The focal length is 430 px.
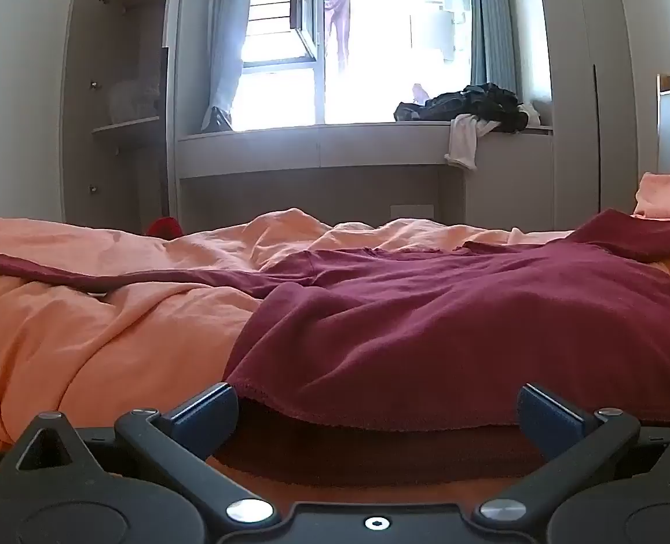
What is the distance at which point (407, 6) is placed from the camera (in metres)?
2.630

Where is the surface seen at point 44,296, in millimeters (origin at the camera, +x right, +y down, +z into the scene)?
(-262, 19, 324)

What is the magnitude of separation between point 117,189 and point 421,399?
248.0cm

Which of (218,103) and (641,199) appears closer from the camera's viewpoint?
(641,199)

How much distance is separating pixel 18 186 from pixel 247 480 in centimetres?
186.9

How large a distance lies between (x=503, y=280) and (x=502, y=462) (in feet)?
0.570

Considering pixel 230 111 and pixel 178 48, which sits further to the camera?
pixel 230 111

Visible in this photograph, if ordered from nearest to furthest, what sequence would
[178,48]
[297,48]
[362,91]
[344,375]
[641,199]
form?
[344,375], [641,199], [178,48], [297,48], [362,91]

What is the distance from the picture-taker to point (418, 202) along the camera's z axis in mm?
2481

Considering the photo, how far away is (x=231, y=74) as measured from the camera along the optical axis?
7.248ft

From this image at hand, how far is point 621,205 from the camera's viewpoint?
6.310 feet

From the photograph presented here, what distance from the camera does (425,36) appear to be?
2657mm

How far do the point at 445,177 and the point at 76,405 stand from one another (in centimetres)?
227.2

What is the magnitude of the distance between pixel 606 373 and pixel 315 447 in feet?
0.570

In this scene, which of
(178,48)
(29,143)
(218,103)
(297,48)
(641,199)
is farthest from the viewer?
(297,48)

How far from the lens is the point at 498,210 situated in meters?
1.950

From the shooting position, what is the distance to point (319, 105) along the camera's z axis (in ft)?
8.325

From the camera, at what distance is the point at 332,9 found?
8.818 feet

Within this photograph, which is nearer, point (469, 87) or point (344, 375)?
point (344, 375)

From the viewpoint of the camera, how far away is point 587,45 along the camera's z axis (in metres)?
1.775

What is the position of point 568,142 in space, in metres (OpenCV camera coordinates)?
(1.153, -0.667, 1.879)

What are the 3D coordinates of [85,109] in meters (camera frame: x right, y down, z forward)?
(-1.313, -0.843, 1.870)

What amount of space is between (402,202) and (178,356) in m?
2.323
